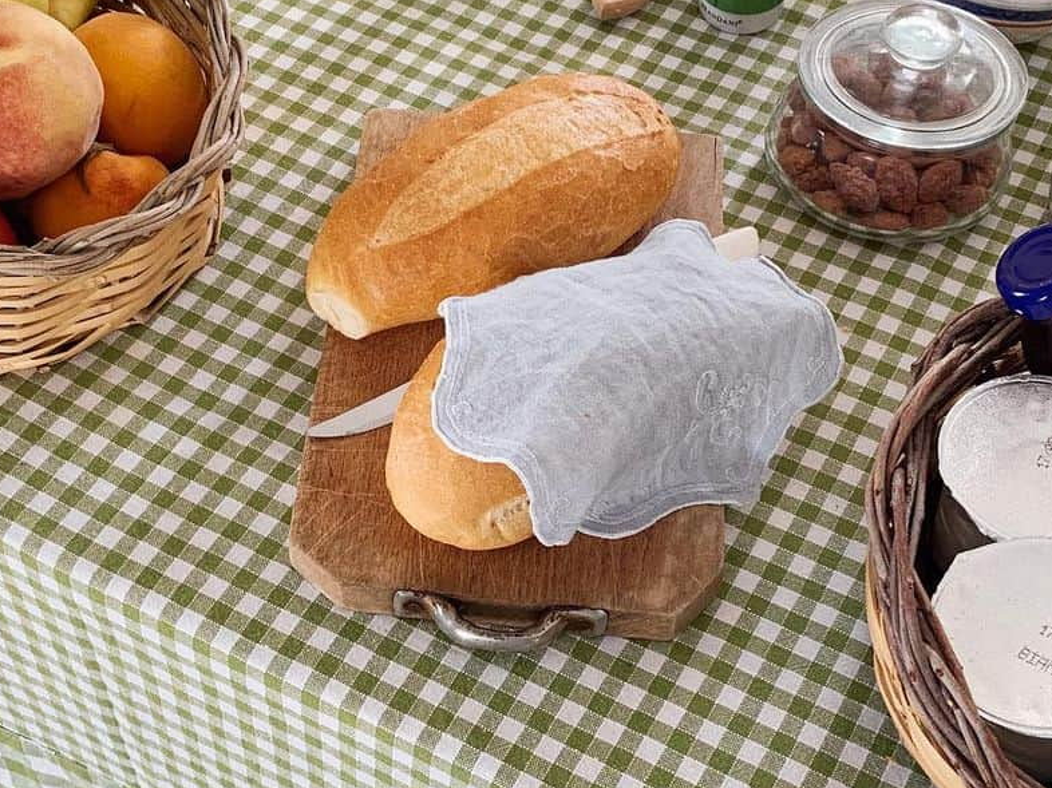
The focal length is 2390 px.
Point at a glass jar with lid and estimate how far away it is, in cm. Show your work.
Position in the image: (898, 119)
Edge pixels: (791, 195), (1008, 40)
Size in pixels = sqrt((1008 - 791)**2 + (195 - 40)**2) = 267 px
Physical size ~ 17.1 cm
Depth = focal length * physical size / size in pixels = 2390 * 17.1 / 267 = 153.1 cm
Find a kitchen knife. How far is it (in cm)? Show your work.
Position in the image: (392, 398)
Edge pixels: (309, 438), (756, 236)
Size in pixels = sqrt((756 - 309)**2 + (438 - 236)**2) = 491 px
Physical size ~ 29.3 cm
Depth = focal length * physical size / size in pixels = 2390 * 29.3 / 491 = 142.6 cm
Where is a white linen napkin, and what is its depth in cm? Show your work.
Position in the image: (635, 381)
Edge pixels: (431, 418), (841, 345)
Size in pixels = sqrt((841 - 431)**2 + (418 - 345)**2) = 416 px
Physical size ~ 23.2 cm
Depth = focal length * physical size / size in pixels = 2390 * 23.2 / 416 = 133.3 cm
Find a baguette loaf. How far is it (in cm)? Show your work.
Position in the image: (493, 200)
Edge pixels: (305, 289), (667, 119)
Size in pixels = sqrt((667 - 305)**2 + (289 - 119)**2) = 400 px
Physical size ~ 24.0 cm
Depth = focal length * physical size / size in pixels = 2390 * 24.0 / 400 = 143.4 cm
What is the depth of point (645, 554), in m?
1.380
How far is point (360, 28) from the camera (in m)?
1.717
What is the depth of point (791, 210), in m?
1.601
